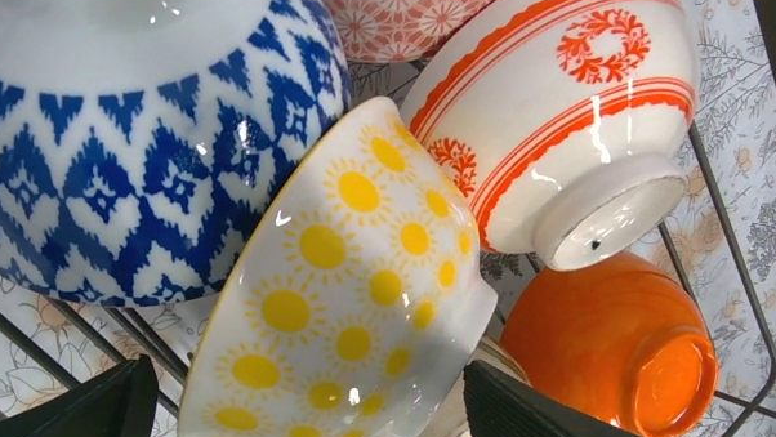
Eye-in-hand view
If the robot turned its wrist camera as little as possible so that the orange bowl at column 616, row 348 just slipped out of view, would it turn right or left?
Left.
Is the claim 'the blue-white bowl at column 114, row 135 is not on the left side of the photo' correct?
No.
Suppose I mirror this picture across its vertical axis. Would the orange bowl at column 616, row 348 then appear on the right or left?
Left.
